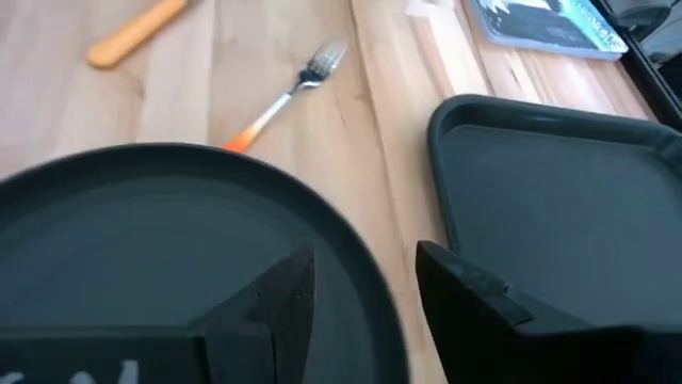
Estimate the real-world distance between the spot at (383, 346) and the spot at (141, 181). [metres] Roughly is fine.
Roughly 0.17 metres.
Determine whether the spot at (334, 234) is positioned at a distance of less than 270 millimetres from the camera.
Yes
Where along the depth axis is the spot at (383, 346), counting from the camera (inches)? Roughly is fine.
I'd say 8 inches.
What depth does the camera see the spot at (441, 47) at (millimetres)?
I'd estimate 379 millimetres.
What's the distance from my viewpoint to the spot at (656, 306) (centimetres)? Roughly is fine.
That's 29 centimetres.
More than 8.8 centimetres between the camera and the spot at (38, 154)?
Yes
